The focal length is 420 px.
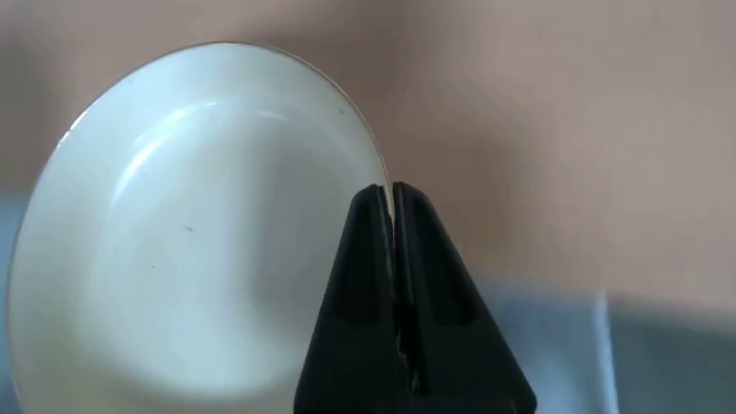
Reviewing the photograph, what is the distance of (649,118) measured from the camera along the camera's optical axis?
178 mm

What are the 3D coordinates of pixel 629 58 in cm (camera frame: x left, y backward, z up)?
(-11.3, -18.3, 6.5)

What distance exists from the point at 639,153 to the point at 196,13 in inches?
10.65

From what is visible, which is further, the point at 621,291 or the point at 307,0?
the point at 307,0

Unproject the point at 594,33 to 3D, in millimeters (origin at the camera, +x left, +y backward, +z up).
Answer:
(-102, -189, 78)

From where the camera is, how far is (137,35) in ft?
0.97

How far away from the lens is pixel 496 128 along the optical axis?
0.20 metres

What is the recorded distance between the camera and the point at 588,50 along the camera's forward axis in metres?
0.19

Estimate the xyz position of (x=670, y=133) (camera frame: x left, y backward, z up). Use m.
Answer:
(-0.124, -0.174, 0.030)

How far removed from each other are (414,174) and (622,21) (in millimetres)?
114

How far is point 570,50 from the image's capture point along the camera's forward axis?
0.19 metres

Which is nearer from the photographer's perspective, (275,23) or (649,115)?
(649,115)

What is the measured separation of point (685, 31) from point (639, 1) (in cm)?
2.3

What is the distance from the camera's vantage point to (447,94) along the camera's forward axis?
20.7 centimetres

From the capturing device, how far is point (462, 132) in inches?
7.96

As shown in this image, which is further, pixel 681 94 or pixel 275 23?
pixel 275 23

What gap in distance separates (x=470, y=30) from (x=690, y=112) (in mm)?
100

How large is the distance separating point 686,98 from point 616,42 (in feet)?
0.12

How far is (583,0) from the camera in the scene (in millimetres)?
193

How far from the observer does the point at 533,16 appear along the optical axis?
0.652 ft

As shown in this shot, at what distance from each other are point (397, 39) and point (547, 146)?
3.68 inches
